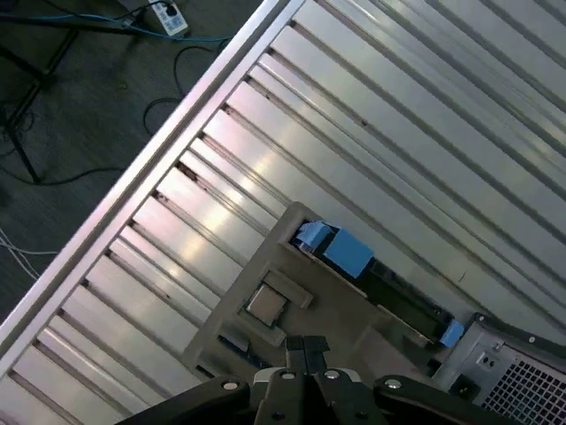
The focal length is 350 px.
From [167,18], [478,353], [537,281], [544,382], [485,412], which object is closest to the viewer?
[485,412]

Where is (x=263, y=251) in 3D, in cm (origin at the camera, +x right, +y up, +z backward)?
(-1.9, -3.6, -36.8)

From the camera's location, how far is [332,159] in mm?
382

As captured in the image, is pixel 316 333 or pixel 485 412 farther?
pixel 316 333

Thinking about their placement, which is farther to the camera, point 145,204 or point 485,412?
point 145,204

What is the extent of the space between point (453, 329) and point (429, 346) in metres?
0.16

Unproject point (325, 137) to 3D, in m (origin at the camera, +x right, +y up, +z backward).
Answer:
(0.048, 0.086, -0.385)

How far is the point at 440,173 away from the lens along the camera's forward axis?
386mm

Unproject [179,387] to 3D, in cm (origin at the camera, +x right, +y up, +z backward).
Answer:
(-10.6, -18.0, -36.7)

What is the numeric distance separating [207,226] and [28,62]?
4.045 ft

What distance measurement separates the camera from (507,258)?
1.264ft

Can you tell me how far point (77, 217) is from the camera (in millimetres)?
1197

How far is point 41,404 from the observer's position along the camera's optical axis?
36.3 cm

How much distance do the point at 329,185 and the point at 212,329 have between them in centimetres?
19.6

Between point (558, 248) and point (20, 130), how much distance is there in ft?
4.88

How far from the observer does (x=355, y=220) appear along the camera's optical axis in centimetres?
38.0

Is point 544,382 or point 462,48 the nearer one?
point 544,382

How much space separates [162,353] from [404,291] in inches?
10.60

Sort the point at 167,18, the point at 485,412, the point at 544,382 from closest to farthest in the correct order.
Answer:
the point at 485,412 → the point at 544,382 → the point at 167,18

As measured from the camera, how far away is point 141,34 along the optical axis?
1210mm

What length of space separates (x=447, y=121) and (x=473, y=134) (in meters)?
0.03

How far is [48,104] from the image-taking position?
119.5 cm

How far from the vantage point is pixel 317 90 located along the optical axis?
38.9cm
